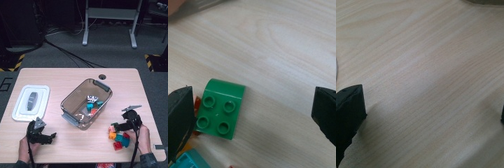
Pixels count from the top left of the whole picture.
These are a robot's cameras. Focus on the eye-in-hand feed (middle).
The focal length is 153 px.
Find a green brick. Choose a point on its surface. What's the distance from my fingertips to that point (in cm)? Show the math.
Where the fingertips would meet: at (251, 92), depth ≈ 11.2 cm
Green brick: at (220, 108), depth ≈ 11.9 cm
Forward = object depth − fingertip depth = 11.9 − 11.2 = 0.7 cm
Right of the fingertips ≈ -2.4 cm
Down from the fingertips ≈ 1.3 cm
Straight-line distance = √(forward² + right² + down²) = √(0.7² + (-2.4)² + 1.3²) = 2.8 cm
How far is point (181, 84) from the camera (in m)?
0.148
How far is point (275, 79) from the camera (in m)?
0.145
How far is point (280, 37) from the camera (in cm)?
15.7
